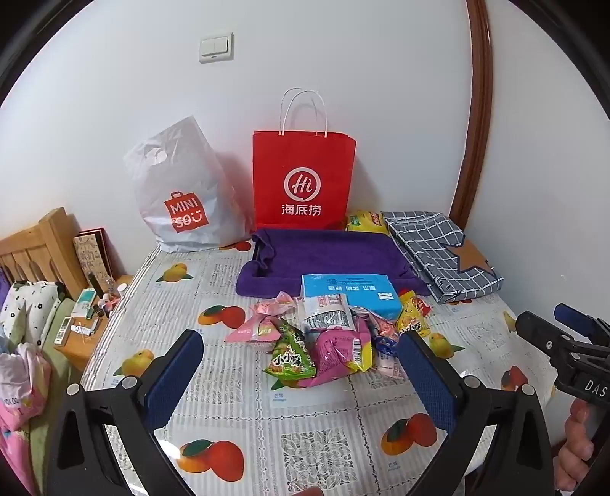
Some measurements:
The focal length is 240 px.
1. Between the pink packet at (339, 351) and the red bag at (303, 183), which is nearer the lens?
pink packet
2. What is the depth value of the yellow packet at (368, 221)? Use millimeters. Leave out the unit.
635
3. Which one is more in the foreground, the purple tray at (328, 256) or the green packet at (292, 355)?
green packet
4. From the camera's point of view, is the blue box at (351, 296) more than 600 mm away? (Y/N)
N
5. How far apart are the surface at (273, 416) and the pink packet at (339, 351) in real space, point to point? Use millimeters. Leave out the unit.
117
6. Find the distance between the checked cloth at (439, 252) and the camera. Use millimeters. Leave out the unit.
555
